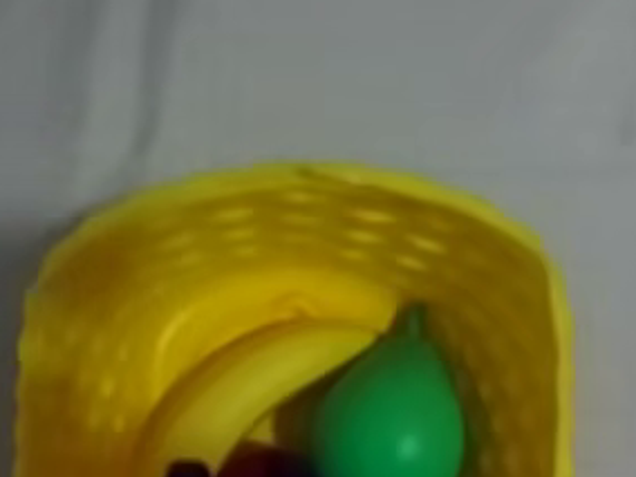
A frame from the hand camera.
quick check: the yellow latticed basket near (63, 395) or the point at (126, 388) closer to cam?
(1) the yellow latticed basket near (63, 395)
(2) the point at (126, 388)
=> (1) the yellow latticed basket near (63, 395)
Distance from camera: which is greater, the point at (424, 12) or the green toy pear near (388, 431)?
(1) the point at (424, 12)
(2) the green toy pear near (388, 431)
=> (1) the point at (424, 12)
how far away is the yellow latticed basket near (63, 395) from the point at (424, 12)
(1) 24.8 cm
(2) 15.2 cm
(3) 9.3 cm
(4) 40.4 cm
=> (1) 24.8 cm
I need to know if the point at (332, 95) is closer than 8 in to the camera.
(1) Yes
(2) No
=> (2) No
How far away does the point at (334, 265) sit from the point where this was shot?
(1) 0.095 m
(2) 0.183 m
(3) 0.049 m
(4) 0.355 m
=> (4) 0.355 m
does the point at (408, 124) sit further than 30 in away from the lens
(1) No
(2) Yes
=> (1) No
